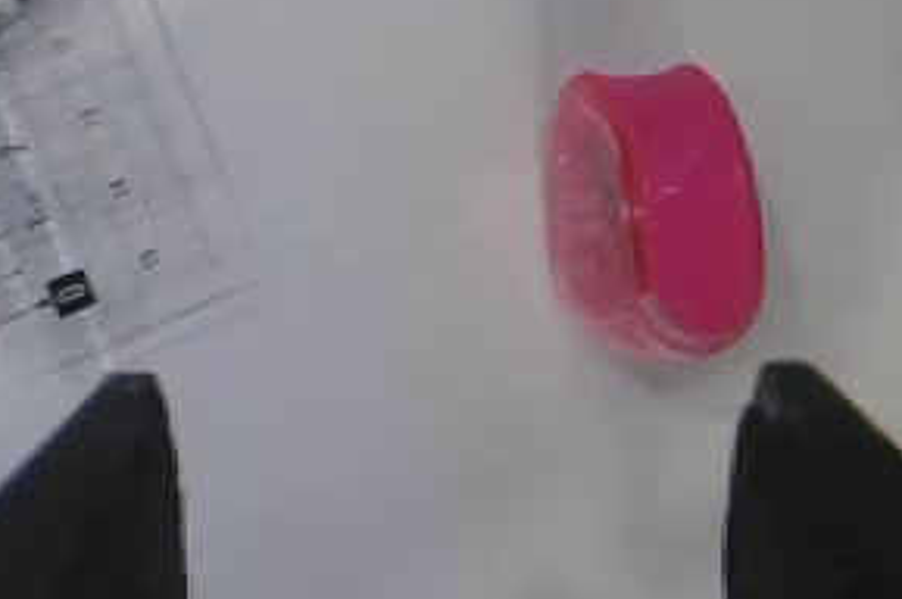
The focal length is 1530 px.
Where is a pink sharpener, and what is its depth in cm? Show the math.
Pixel: (650, 182)
Edges: (643, 75), (665, 361)
Apparent size = sqrt((665 - 643)^2 + (361 - 75)^2) = 287 px
Actual size: about 3.8 cm
Distance = focal length * actual size / apparent size = 1530 * 3.8 / 287 = 20.3 cm
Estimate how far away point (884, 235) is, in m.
0.240
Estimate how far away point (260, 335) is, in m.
0.214
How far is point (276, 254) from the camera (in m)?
0.215
